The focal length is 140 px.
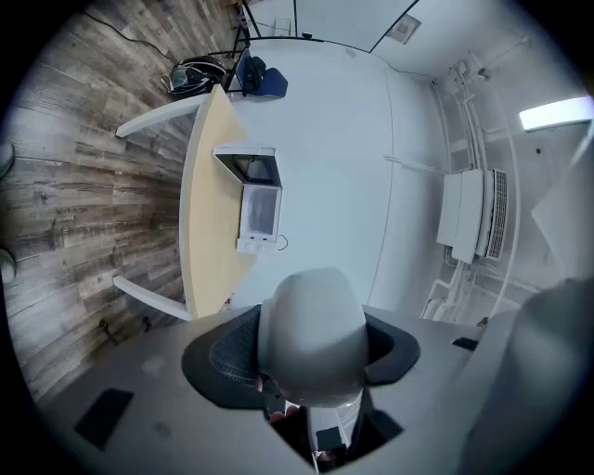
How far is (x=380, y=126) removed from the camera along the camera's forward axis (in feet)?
3.839

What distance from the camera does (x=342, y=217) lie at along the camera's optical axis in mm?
1333

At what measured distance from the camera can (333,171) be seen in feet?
4.112

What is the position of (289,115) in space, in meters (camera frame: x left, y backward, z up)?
(0.098, -1.143, 1.213)

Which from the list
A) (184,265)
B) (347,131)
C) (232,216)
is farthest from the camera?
(347,131)

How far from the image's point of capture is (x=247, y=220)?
31.07 inches

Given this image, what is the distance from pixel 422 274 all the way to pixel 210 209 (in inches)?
91.66

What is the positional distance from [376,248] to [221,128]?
5.227 feet

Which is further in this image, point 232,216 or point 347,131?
point 347,131

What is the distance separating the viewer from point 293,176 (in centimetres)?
125.3

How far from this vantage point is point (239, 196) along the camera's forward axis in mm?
747

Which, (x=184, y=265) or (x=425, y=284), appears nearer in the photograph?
(x=184, y=265)

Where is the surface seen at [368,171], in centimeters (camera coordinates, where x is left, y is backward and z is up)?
(-70.8, -125.9, 66.3)

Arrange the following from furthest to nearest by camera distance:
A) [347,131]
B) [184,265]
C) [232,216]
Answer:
[347,131], [232,216], [184,265]

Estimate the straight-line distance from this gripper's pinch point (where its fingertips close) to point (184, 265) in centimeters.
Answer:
46.0

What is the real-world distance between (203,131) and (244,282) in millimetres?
1406

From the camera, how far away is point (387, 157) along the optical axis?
4.044 feet

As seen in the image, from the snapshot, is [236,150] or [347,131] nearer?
[236,150]

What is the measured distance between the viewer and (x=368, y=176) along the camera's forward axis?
1.268m

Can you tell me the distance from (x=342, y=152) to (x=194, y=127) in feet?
4.183

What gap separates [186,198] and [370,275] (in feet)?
5.533

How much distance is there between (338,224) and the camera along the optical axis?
134.3cm

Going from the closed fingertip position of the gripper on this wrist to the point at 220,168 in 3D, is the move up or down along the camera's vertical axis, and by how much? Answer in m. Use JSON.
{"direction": "up", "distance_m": 0.326}

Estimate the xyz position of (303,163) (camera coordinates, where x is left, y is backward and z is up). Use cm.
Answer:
(-3.9, -123.4, 68.8)

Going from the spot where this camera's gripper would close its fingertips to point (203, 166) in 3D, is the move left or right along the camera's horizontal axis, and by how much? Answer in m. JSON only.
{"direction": "left", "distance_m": 0.317}

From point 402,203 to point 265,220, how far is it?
1459 mm

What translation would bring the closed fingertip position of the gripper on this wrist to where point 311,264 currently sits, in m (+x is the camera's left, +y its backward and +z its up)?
(-0.119, -1.297, -0.237)
